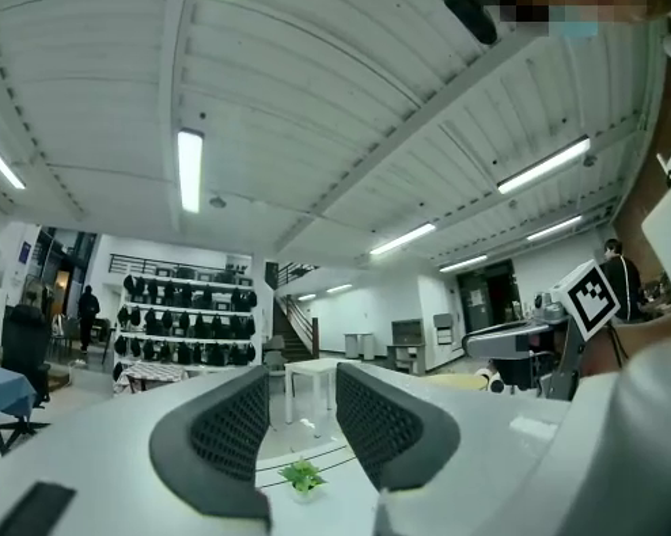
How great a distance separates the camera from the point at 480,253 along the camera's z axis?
4.680 m

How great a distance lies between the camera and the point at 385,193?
275.5cm

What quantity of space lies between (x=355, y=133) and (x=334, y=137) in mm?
202

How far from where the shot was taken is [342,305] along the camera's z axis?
20.919 feet

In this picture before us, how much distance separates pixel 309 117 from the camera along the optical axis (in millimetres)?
1558

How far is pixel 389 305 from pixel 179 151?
215.10 inches

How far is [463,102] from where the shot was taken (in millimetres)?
1267

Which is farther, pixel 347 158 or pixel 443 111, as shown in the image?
pixel 347 158

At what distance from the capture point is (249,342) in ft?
9.461

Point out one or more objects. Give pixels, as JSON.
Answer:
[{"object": "small green plant", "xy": [303, 478]}]

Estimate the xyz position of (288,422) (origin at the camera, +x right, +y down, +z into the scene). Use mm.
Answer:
(-531, 1976, 2209)

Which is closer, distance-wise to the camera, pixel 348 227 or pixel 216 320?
pixel 216 320

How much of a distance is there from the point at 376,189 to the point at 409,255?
3.116 metres

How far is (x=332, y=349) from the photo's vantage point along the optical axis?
6.292 m

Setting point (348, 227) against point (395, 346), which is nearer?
point (348, 227)

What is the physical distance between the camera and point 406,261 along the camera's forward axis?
17.598ft

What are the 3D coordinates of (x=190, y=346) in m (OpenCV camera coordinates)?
(-2.020, 1.156, 2.386)

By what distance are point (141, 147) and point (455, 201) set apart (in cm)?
419.4
